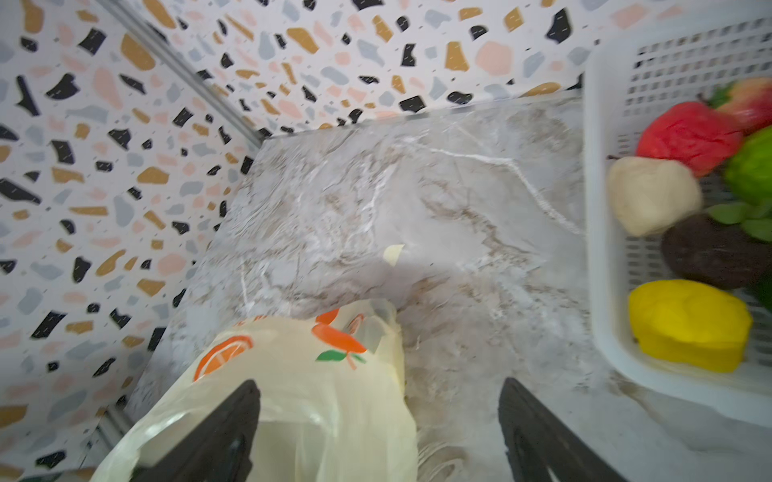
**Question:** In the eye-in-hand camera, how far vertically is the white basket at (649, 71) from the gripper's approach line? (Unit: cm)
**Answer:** Up 10.9 centimetres

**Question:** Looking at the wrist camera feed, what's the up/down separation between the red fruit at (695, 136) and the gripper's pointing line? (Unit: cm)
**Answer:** Up 5.3 centimetres

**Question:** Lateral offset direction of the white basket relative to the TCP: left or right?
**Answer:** Right

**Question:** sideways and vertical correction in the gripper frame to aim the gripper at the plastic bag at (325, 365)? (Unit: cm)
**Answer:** Left 4.2 centimetres, down 9.4 centimetres

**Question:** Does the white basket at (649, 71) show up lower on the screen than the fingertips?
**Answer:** No

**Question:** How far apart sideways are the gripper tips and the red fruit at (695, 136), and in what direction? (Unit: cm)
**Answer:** Right 30.9 centimetres

